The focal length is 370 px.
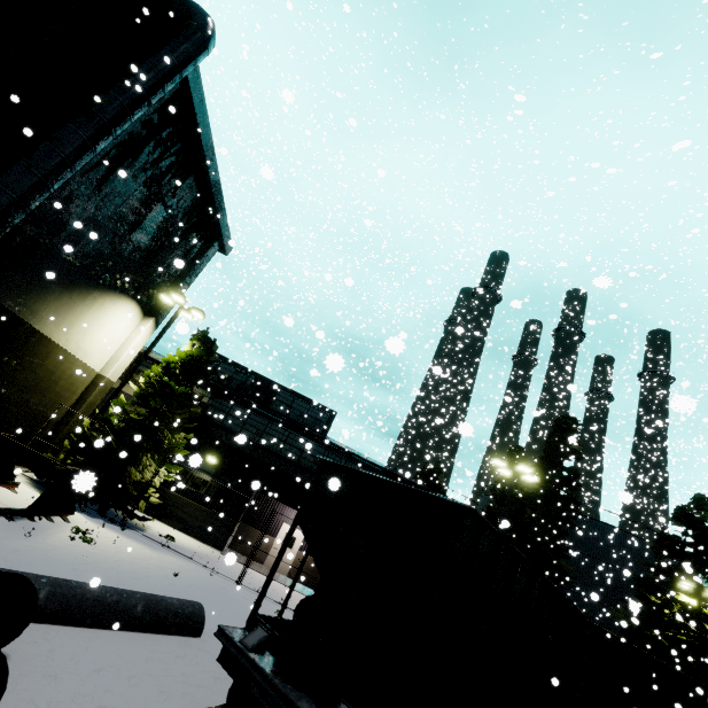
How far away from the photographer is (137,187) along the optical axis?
15095mm

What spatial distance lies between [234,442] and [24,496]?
10194mm

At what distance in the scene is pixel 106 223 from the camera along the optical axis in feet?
47.3

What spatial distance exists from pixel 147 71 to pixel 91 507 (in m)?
16.5

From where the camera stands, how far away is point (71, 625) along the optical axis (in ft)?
22.2

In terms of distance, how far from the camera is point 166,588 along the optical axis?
1089 centimetres

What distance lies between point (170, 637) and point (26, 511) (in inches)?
240

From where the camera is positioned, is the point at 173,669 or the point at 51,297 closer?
the point at 173,669

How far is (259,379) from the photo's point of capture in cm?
2633

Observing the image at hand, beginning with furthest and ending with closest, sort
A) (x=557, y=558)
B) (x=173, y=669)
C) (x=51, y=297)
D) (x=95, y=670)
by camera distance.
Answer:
1. (x=557, y=558)
2. (x=51, y=297)
3. (x=173, y=669)
4. (x=95, y=670)

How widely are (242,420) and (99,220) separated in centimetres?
1273

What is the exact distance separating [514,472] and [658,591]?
1739cm

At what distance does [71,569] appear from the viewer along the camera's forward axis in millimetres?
9010

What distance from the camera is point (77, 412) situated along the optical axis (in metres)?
16.2

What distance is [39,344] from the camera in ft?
46.2

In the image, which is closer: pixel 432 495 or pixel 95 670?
pixel 432 495

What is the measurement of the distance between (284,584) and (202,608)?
11.3 m

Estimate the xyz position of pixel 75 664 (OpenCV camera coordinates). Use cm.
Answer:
(-449, 500, 583)

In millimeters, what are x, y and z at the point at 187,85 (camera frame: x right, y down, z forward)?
(-6379, -10243, 13916)

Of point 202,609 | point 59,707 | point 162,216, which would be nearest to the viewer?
point 59,707

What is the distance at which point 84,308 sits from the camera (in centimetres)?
1540

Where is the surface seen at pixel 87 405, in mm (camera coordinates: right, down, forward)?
(-13138, 2557, 17873)
